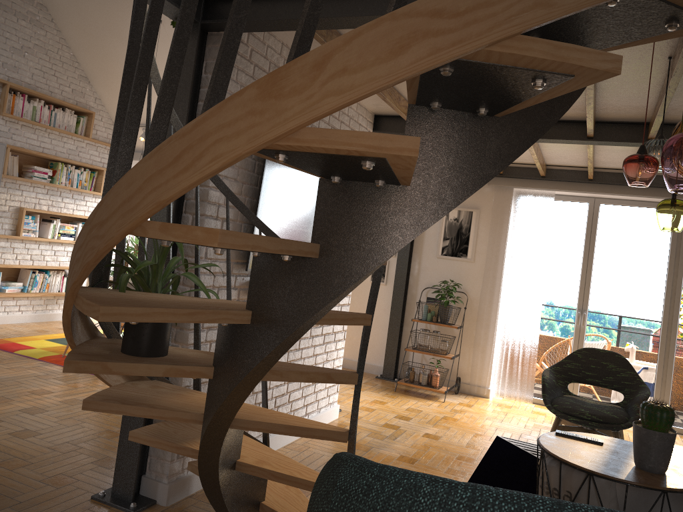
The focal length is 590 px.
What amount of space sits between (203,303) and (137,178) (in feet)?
1.87

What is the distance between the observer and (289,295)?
67.4 inches

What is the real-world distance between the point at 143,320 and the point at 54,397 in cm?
333

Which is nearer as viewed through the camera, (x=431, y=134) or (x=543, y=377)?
(x=431, y=134)

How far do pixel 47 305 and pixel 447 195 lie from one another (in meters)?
7.12

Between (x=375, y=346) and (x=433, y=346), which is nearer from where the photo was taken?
(x=433, y=346)

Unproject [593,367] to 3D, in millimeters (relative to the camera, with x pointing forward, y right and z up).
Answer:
(4685, 1996, -1085)

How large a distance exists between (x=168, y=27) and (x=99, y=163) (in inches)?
92.8

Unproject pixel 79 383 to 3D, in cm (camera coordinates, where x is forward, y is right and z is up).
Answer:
(479, -212, -124)

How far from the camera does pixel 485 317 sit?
630 centimetres

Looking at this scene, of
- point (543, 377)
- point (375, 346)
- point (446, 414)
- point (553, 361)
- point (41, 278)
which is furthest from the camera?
point (41, 278)

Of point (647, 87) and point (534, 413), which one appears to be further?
point (534, 413)

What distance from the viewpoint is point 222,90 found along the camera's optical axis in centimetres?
138

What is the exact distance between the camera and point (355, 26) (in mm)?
2681

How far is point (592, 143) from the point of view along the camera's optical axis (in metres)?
4.30

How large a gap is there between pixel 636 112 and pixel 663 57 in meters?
1.02

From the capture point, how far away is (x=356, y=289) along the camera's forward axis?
6948mm

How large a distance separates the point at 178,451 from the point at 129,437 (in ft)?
0.84

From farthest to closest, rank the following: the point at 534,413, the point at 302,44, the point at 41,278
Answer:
the point at 41,278 > the point at 534,413 > the point at 302,44

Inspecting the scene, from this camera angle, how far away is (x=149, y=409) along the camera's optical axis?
2.21 m

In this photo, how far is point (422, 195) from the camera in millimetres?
1619

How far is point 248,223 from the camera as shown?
329 centimetres

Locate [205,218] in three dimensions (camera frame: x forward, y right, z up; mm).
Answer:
(2929, -673, 62)
